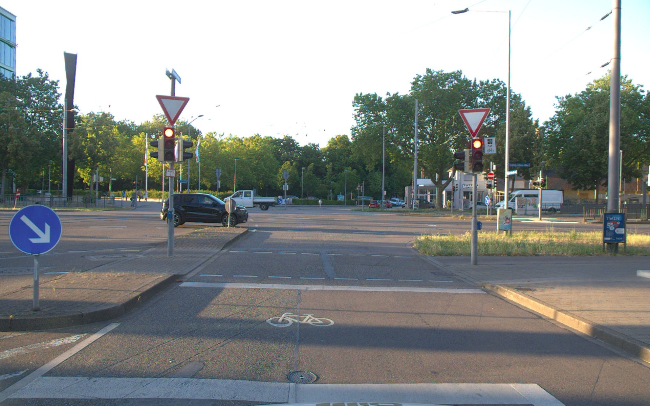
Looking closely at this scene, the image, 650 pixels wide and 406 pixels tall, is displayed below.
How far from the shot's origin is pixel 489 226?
29711 millimetres

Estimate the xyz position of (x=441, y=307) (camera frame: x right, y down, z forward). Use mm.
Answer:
(1695, 1567, 8320)

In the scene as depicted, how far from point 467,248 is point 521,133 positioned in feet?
150

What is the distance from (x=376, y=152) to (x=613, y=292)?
5724 cm

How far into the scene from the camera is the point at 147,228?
24.7 m

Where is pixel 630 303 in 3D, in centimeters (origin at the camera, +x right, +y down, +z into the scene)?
(447, 147, 814)

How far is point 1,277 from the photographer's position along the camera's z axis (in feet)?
35.2

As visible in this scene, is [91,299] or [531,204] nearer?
[91,299]

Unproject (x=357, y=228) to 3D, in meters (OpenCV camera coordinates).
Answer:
(1.36, 1.38, 27.63)

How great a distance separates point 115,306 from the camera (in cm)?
709

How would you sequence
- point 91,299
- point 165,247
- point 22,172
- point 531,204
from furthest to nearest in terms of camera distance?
point 22,172
point 531,204
point 165,247
point 91,299

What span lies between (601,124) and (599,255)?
4903 centimetres

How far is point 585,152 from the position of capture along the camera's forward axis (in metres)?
59.4

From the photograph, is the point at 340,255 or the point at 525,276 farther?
the point at 340,255

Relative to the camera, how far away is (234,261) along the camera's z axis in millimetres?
13535

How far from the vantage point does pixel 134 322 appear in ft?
22.4

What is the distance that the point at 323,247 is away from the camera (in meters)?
17.5

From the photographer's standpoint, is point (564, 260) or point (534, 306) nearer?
point (534, 306)

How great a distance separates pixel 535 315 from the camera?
25.8ft

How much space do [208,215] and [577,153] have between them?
48.8 m

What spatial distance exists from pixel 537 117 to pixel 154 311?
58446mm

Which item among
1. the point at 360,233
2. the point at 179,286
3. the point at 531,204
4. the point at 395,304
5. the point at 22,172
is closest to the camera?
the point at 395,304

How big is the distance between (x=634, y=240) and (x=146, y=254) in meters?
17.4
